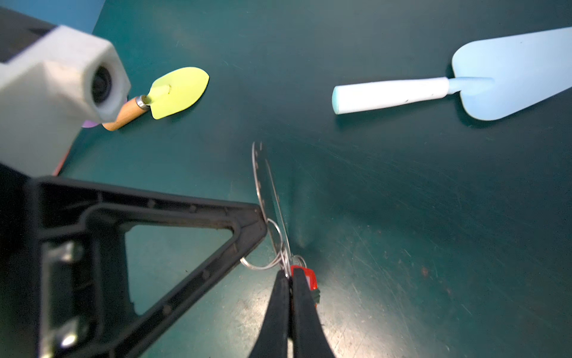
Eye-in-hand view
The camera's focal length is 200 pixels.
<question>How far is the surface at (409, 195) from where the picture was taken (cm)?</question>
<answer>18.5 centimetres</answer>
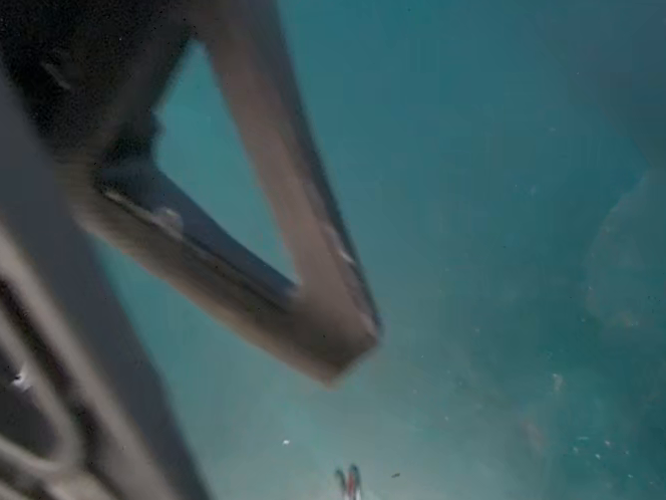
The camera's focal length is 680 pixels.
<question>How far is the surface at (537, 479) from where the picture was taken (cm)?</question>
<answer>27.9 centimetres</answer>
